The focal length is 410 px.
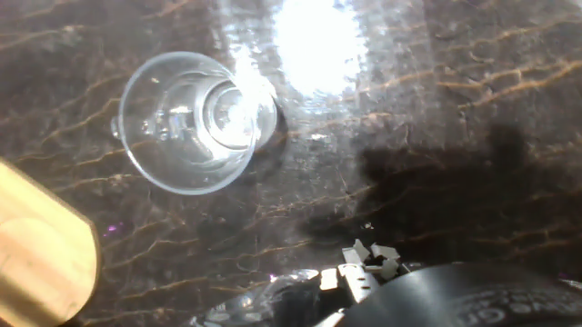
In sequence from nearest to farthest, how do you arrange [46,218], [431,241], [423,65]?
[423,65]
[431,241]
[46,218]

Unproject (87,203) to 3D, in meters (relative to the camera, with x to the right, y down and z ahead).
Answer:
(-0.213, 0.037, 0.421)

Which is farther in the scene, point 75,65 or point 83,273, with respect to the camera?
point 83,273

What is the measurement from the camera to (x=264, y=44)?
37.7 centimetres

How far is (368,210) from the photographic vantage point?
394 mm

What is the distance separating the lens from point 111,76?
395 mm

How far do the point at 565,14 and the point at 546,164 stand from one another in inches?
5.13

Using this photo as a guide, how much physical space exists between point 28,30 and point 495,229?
0.481 metres

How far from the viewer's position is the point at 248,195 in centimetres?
40.3

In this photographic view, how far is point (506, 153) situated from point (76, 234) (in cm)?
42.3

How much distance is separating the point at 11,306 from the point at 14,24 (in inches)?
11.57

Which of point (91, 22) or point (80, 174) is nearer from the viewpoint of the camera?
point (91, 22)

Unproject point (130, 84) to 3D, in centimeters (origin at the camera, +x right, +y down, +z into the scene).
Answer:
(-10.5, -5.2, 26.2)

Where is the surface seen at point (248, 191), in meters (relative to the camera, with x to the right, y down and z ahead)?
(-0.047, 0.024, 0.403)

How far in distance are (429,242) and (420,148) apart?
0.092 m

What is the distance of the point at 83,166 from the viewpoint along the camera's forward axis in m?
0.415

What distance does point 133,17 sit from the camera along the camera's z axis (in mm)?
384

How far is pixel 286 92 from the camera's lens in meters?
0.383

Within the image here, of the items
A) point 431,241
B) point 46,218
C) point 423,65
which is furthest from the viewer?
point 46,218

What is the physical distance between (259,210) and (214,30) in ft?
0.573

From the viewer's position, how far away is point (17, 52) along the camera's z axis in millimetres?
399

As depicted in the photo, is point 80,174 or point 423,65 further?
point 80,174

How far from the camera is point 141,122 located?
287mm
